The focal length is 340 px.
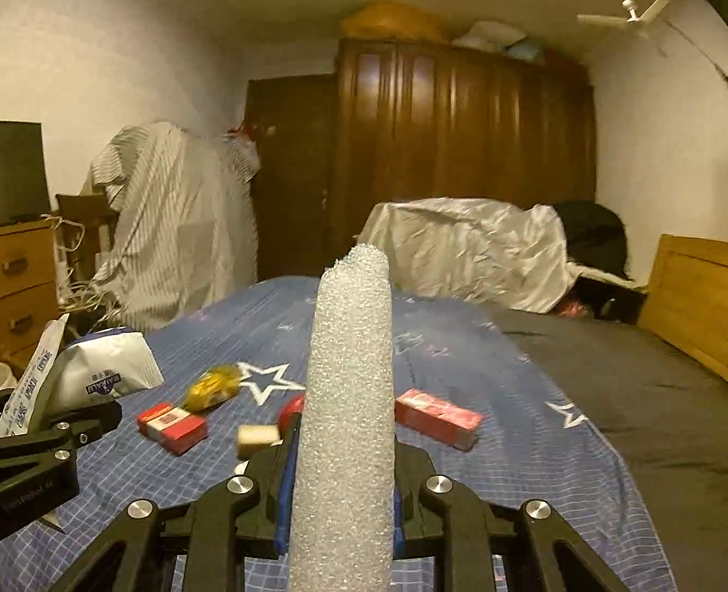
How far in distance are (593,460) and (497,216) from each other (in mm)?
1583

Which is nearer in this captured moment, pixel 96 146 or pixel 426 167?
pixel 96 146

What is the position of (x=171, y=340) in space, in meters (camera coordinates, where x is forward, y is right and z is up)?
(0.612, -0.401, -0.085)

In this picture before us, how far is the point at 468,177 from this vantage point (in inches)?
79.64

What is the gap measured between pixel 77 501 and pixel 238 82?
3.228 m

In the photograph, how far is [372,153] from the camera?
206.8cm

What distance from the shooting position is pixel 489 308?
1306mm

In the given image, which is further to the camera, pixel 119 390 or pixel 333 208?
pixel 333 208

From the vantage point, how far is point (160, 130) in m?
1.290

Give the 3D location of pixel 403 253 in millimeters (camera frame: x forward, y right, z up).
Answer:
(1622, 194, 210)

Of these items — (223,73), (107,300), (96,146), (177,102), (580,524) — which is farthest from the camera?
(223,73)

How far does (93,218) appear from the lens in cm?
116.0

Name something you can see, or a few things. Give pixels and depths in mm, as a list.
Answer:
- yellow wrapper (213, 390): 412 mm
- red cigarette box (172, 428): 312 mm
- wipes pack (107, 371): 140 mm
- red carton (438, 418): 418 mm
- beige block (257, 437): 330 mm

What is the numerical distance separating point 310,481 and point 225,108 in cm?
302.8

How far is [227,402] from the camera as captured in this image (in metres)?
0.430

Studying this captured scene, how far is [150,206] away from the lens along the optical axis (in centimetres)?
125.8

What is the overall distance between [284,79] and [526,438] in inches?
121.24

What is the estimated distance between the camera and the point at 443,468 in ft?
1.153
